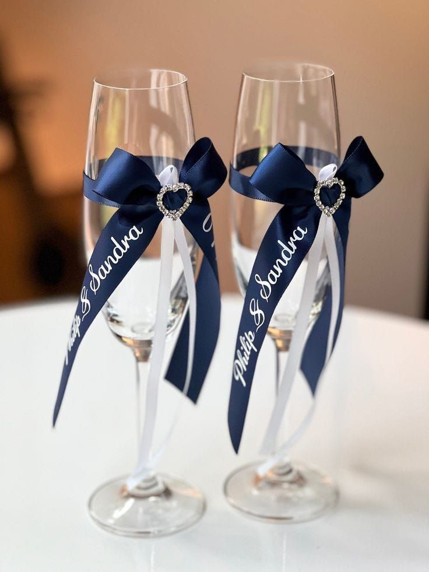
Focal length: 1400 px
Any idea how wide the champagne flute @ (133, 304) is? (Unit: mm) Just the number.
53

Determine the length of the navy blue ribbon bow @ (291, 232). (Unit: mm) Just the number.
147

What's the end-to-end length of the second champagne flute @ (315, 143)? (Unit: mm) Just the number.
228

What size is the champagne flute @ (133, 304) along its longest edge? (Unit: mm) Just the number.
224

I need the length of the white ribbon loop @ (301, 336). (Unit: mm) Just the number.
155

